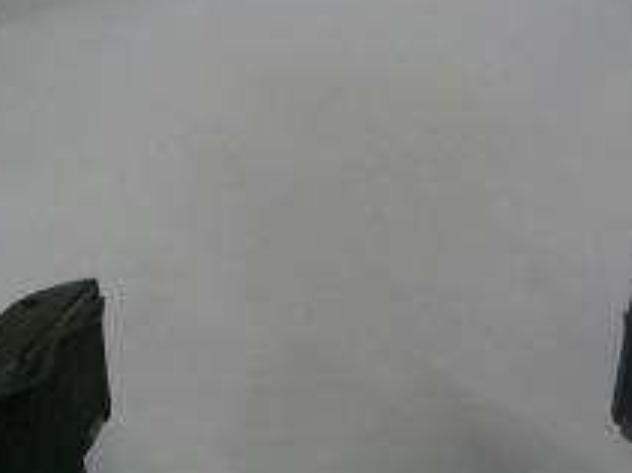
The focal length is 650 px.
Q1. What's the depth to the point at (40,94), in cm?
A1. approx. 17.4 cm

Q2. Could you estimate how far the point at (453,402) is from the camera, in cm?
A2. approx. 13.5 cm

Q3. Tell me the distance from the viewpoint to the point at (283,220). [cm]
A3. approx. 15.6 cm

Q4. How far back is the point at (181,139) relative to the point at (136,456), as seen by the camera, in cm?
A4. approx. 3.8 cm

